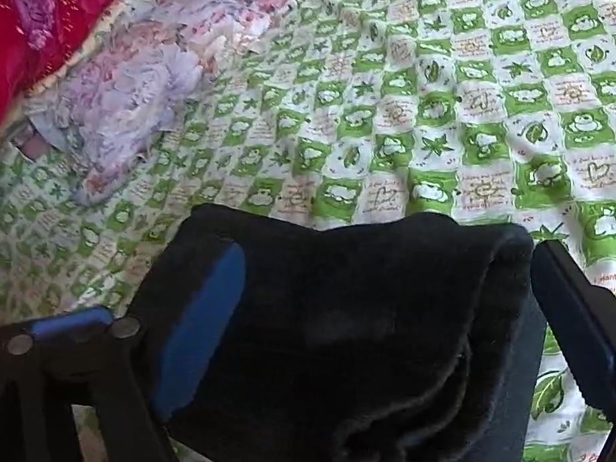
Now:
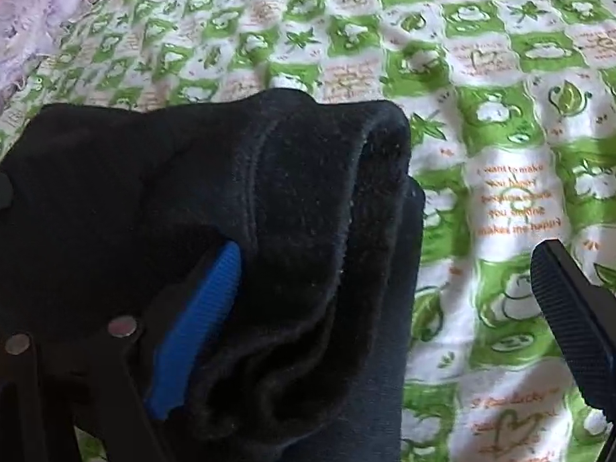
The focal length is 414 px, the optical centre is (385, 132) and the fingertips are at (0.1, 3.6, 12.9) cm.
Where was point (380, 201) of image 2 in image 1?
[506, 300]
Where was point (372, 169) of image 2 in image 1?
[499, 275]
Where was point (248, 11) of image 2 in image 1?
[381, 111]
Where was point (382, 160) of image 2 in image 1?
[509, 268]
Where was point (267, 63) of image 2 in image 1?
[407, 169]
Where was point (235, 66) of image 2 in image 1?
[376, 168]
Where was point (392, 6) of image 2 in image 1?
[516, 114]
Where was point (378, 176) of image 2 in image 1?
[505, 280]
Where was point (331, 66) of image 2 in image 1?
[467, 176]
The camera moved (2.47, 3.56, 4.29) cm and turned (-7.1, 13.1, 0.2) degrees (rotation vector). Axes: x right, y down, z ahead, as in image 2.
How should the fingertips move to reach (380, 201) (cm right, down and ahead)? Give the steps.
Match in image 1: (506, 300)
Lens distortion: too large to triangulate
Depth ≈ 13.6 cm
Right of the camera = (x - centre x) · depth / focal length = (380 - 385) · 13.6 / 414 = -0.2 cm
Down from the camera = (y - centre y) · depth / focal length = (201 - 132) · 13.6 / 414 = 2.3 cm
Offset = (right, down, depth) - fingertips = (-0.2, 2.3, 13.6) - (0.1, 3.6, 12.9) = (-0.3, -1.3, 0.7) cm
Between the fingers? maybe
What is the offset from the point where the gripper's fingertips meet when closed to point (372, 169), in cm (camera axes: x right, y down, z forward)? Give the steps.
Match in image 1: (499, 275)
Lens distortion: too large to triangulate
Depth ≈ 14.2 cm
Right of the camera = (x - centre x) · depth / focal length = (372 - 385) · 14.2 / 414 = -0.4 cm
Down from the camera = (y - centre y) · depth / focal length = (169 - 132) · 14.2 / 414 = 1.3 cm
Offset = (right, down, depth) - fingertips = (-0.4, 1.3, 14.2) - (0.1, 3.6, 12.9) = (-0.5, -2.3, 1.3) cm
Between the fingers? no
